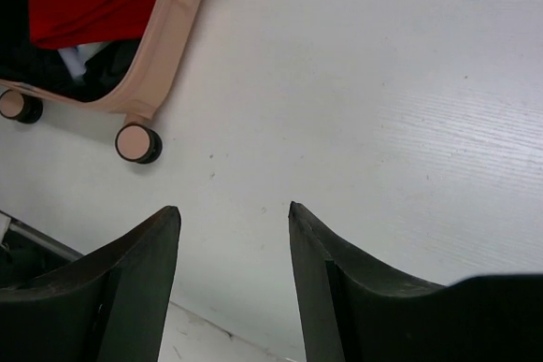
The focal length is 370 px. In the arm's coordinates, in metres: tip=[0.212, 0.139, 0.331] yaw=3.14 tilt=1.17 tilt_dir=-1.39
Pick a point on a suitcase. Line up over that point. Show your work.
Suitcase: pixel (165, 40)
Spot straight below the gripper: (350, 242)
Offset right in the picture ≈ -0.198 m
Offset up in the picture ≈ 0.259 m
Picture right, in the arm's axes = (cos(yaw), sin(yaw)) = (cos(3.14), sin(3.14)) = (-1.000, 0.002)
Picture up, in the arm's axes = (-sin(yaw), cos(yaw)) = (-0.002, -1.000)
Move = offset right × picture right + offset up × picture up = -0.198 × (-1.000, 0.002) + 0.259 × (-0.002, -1.000) = (0.197, -0.259) m
New position = tip + move = (0.212, 0.139) + (0.197, -0.259) = (0.409, -0.120) m
Length of the move = √(0.197² + (-0.259)²) = 0.325 m
Lined up to begin with (within 0.02 m)? 0.325 ≥ 0.02, so no
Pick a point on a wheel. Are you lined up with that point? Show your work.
Wheel: pixel (137, 144)
Spot straight below the gripper: (350, 242)
Offset right in the picture ≈ -0.264 m
Offset up in the picture ≈ 0.137 m
Picture right, in the arm's axes = (cos(yaw), sin(yaw)) = (cos(3.14), sin(3.14)) = (-1.000, 0.002)
Picture up, in the arm's axes = (-sin(yaw), cos(yaw)) = (-0.002, -1.000)
Move = offset right × picture right + offset up × picture up = -0.264 × (-1.000, 0.002) + 0.137 × (-0.002, -1.000) = (0.264, -0.138) m
New position = tip + move = (0.212, 0.139) + (0.264, -0.138) = (0.476, 0.001) m
Length of the move = √(0.264² + (-0.138)²) = 0.298 m
Lined up (within 0.02 m)? 0.298 ≥ 0.02, so no
